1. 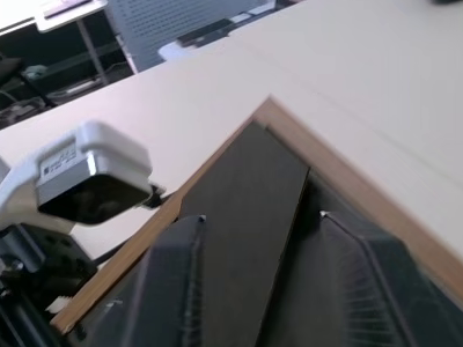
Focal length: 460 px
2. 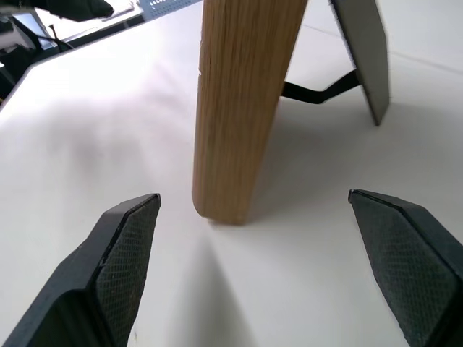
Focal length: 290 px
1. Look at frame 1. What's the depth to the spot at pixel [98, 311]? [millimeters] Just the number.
162
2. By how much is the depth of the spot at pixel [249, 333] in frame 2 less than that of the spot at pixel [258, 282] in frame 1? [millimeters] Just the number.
38
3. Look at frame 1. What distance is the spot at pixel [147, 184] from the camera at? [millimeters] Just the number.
204
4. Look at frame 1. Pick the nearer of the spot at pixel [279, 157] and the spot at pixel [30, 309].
spot at pixel [279, 157]
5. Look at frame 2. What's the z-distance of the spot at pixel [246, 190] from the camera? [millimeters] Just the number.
124
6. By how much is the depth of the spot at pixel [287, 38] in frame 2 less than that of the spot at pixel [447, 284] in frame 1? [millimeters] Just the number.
32
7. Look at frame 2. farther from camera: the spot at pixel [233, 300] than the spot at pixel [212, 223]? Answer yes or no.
no
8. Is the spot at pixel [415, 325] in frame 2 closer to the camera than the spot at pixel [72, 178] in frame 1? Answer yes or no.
yes
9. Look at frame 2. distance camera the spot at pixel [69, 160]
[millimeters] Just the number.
233
